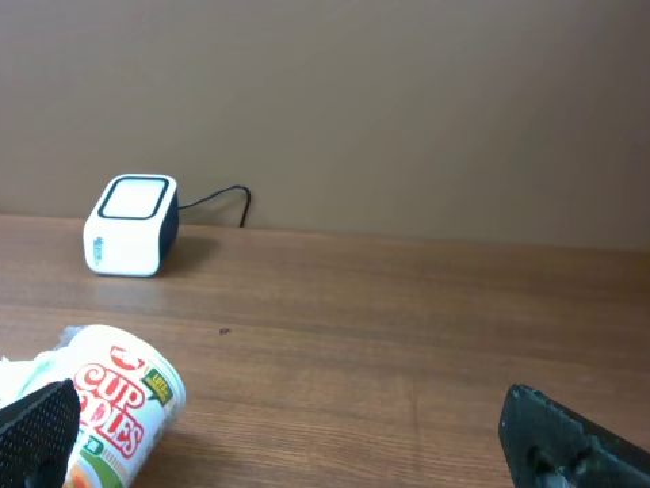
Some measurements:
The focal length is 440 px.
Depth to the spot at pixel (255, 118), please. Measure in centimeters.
Approximately 57.1 centimeters.

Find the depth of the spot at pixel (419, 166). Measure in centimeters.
Approximately 59.2 centimeters.

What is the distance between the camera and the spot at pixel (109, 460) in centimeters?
Approximately 21.8 centimeters.

